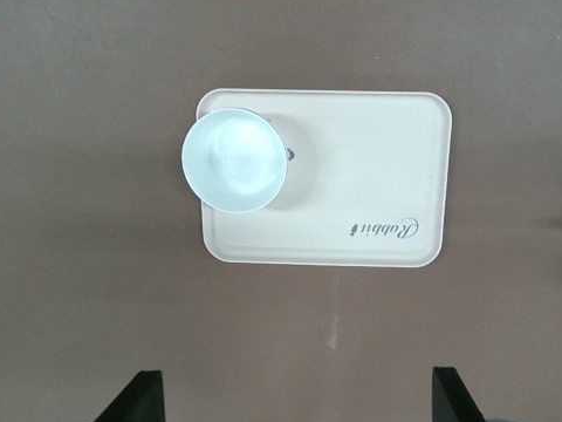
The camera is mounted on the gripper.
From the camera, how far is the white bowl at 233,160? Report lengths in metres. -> Close to 0.55m.
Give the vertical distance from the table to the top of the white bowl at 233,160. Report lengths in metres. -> Its top is 0.05m up.
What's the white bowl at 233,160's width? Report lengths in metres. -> About 0.12m, judging by the image.
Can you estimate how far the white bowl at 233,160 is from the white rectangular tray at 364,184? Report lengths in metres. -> approx 0.16m
